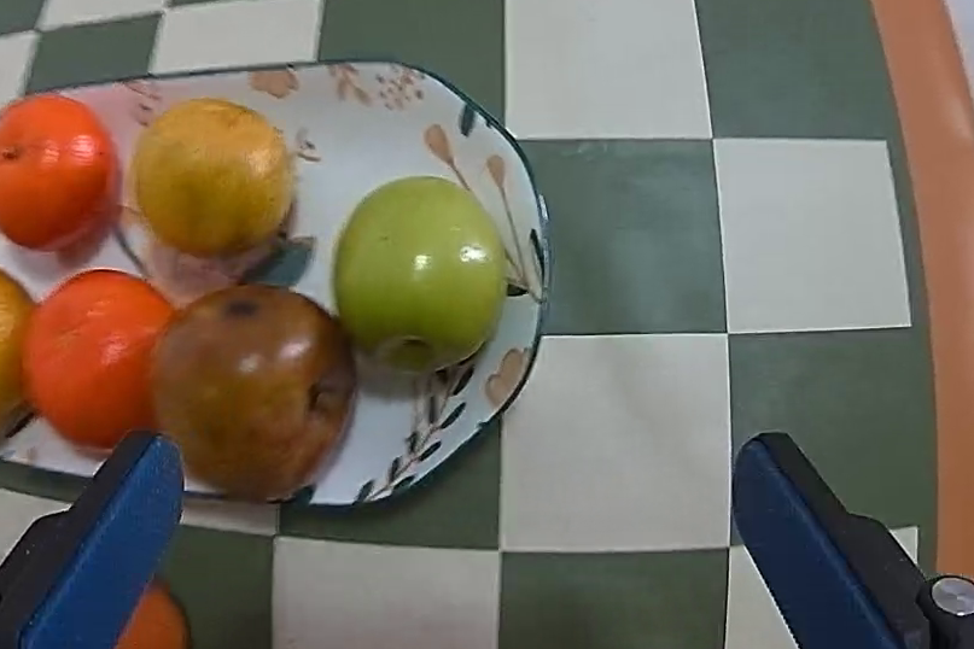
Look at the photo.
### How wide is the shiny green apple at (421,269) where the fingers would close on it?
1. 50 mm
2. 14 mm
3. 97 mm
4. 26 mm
1. 50 mm

